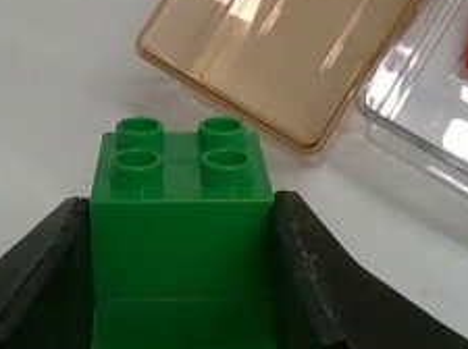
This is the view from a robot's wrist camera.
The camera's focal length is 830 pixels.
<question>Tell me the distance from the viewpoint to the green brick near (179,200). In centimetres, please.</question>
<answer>13.9 centimetres</answer>
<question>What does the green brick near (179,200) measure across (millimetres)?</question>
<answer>30 millimetres</answer>
